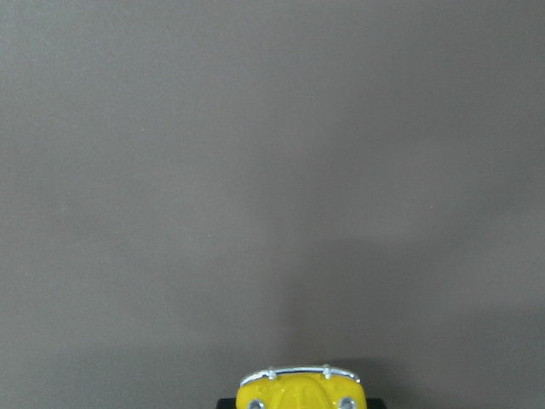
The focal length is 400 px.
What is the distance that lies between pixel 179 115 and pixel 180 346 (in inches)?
4.12

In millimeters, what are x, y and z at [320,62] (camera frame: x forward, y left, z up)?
(167, -20, 61)

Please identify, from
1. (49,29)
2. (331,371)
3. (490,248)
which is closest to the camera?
(331,371)

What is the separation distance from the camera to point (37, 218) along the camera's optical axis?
172mm

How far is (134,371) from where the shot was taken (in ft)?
0.604

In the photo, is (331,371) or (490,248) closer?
(331,371)

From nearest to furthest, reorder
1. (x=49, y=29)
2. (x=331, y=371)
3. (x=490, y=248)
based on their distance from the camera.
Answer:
(x=331, y=371)
(x=49, y=29)
(x=490, y=248)

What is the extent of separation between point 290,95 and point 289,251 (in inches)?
2.70

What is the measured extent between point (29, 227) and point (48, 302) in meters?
0.035

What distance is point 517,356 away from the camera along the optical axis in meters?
0.190

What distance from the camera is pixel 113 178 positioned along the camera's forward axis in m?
0.171

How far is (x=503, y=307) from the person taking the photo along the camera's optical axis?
0.611 feet

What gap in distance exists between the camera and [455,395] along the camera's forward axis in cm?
19.2

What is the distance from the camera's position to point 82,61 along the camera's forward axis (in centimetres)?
16.4

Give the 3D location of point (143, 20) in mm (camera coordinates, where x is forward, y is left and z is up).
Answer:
(163, 53, 76)

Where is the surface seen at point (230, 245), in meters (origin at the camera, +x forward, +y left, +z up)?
(0.177, 0.019, -0.018)

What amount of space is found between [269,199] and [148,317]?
77 millimetres

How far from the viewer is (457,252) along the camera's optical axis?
0.182m

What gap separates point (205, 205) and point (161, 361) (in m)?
0.076

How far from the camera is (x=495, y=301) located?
0.609 feet

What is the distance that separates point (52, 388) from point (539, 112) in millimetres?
255

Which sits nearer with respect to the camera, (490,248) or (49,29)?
(49,29)
